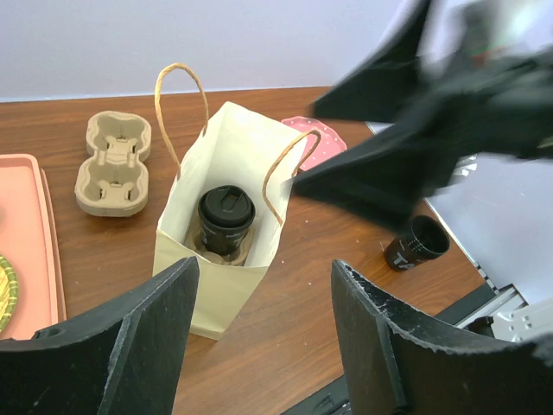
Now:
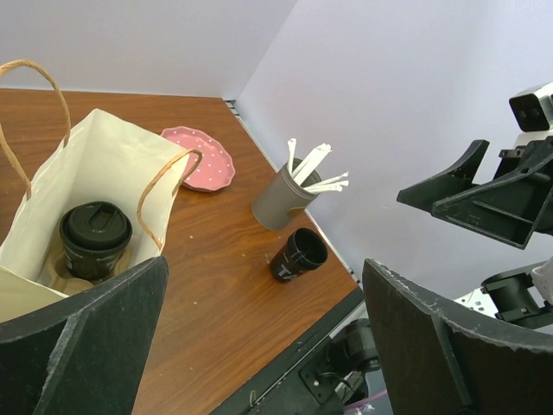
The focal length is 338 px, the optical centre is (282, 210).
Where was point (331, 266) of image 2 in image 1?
[453, 258]
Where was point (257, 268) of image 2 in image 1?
[372, 255]
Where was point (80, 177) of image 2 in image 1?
[214, 164]
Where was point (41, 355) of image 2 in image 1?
on the gripper
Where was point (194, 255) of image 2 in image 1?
[310, 238]
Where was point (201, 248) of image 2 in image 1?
[316, 232]
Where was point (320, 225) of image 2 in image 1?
[440, 213]
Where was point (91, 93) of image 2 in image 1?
[220, 92]
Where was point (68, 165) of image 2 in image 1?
[205, 152]
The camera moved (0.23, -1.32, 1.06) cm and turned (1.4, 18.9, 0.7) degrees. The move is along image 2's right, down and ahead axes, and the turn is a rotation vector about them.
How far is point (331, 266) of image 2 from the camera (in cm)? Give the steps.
In image 1: (453, 258)
Lens distortion: small
Corrected for the turn = (453, 258) rotated by (-1.4, -18.9, -0.7) degrees = (330, 260)
Parallax in y = 260 - 266 = -6 px, too small to triangulate
Depth ~ 88.3 cm
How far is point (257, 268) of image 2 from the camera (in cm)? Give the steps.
In image 1: (372, 255)
Lens distortion: small
Corrected for the turn = (372, 255) rotated by (-1.4, -18.9, -0.7) degrees = (259, 262)
Parallax in y = 262 - 268 = -6 px, too small to triangulate
Depth ~ 73.8 cm
